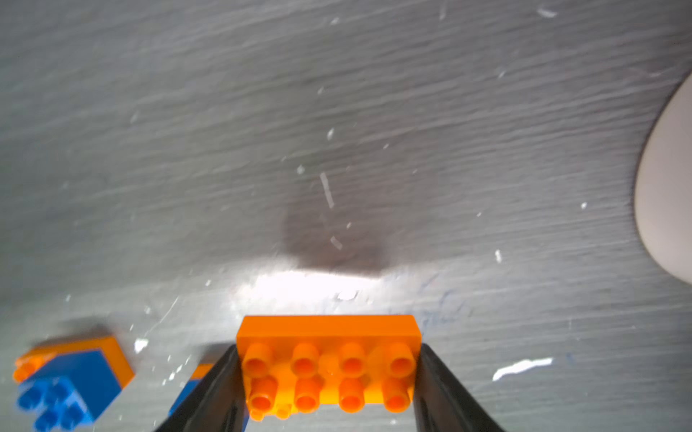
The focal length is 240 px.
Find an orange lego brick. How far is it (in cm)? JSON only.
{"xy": [340, 360], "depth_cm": 7.9}
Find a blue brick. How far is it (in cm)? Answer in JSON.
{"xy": [70, 390], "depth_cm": 12.8}
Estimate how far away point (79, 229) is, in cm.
13.5
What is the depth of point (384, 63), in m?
0.10
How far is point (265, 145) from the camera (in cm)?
11.4
